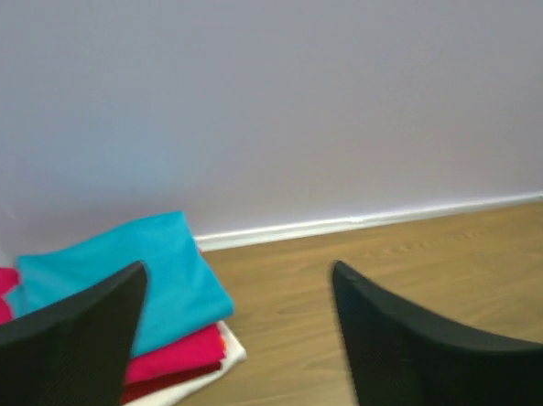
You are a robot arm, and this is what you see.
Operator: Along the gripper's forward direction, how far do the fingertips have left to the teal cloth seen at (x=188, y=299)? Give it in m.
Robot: 0.136 m
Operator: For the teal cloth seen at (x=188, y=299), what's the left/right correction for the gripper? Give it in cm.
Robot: left by 7.5 cm
